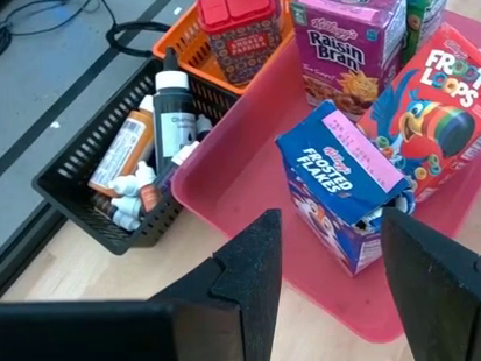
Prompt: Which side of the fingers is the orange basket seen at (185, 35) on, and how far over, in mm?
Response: Left 118 mm.

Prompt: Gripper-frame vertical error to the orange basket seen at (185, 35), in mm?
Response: Up 40 mm.

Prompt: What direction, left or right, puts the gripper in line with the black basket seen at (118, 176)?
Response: Left.

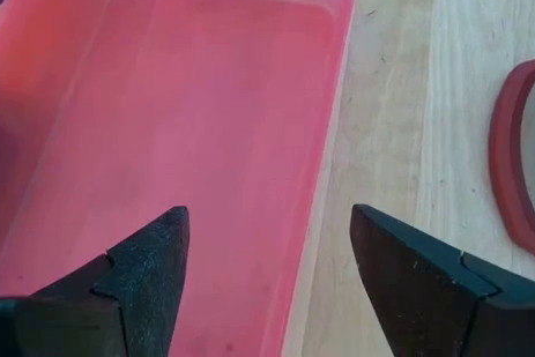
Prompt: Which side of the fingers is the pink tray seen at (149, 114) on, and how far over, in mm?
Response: Left 65 mm.

